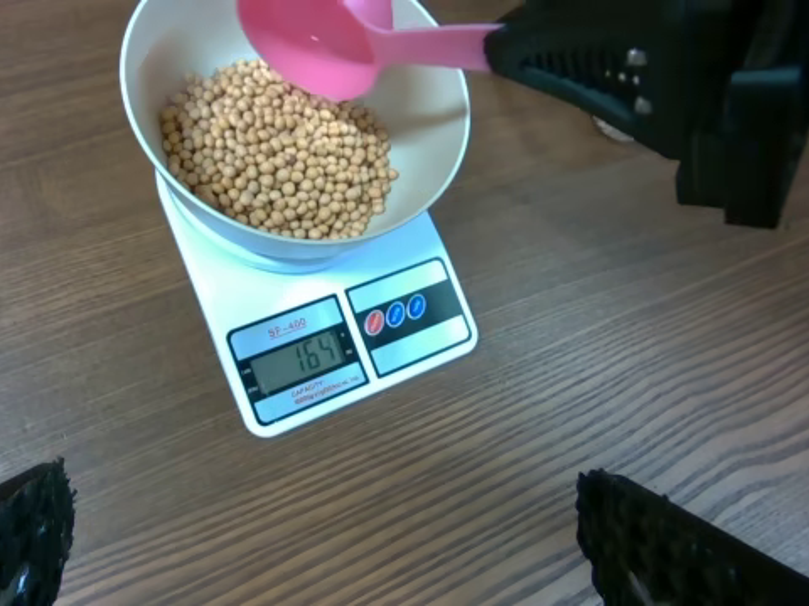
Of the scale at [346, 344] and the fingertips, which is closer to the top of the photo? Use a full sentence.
The scale at [346, 344] is closer to the top edge than the fingertips.
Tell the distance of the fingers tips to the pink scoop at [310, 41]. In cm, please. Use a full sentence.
Right now, the pink scoop is 23 centimetres from the gripper tips.
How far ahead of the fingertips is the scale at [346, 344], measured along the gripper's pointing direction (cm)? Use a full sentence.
Looking down the gripper's axis, the fingertips are behind the scale by 20 centimetres.
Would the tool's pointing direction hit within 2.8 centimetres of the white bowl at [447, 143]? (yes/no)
no
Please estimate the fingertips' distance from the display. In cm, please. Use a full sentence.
The straight-line distance between the gripper tips and the display is 22 centimetres.
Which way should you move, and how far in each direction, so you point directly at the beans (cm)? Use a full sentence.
Depth aside, aligning with the beans needs a move of 3 centimetres to the left and 1 centimetre up.
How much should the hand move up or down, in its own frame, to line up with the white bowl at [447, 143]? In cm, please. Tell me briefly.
You'd move 2 centimetres up.
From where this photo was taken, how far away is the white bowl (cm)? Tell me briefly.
The white bowl sits 28 centimetres from the camera.
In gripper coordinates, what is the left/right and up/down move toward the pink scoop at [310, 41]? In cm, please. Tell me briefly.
You'd move 1 centimetre to the left and 7 centimetres up.
